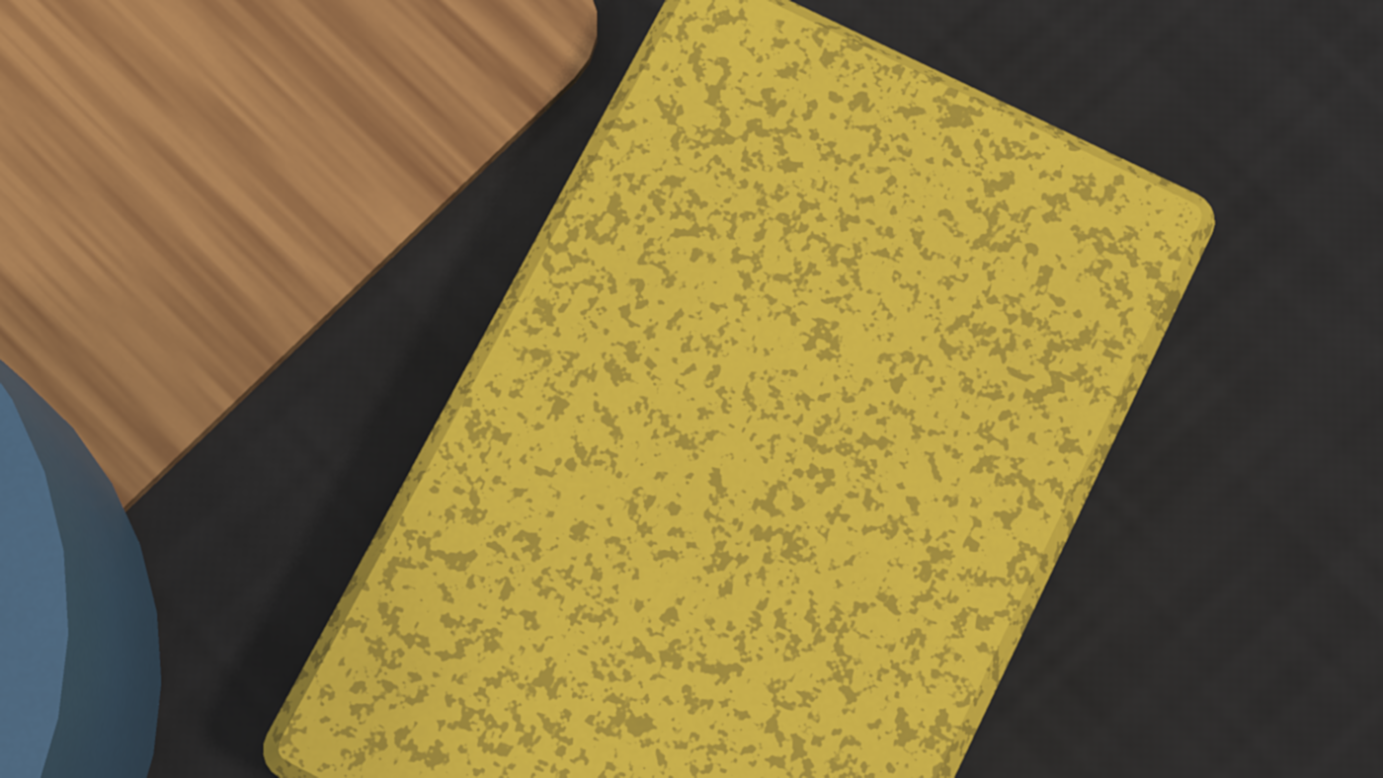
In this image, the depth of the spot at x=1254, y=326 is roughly 31 cm.
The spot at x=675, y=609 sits 28 cm from the camera.
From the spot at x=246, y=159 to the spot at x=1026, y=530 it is 11 cm.
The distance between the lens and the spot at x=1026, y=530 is 28 cm.
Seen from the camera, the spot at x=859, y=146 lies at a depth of 29 cm.
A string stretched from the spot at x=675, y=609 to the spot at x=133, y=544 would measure 7 cm.
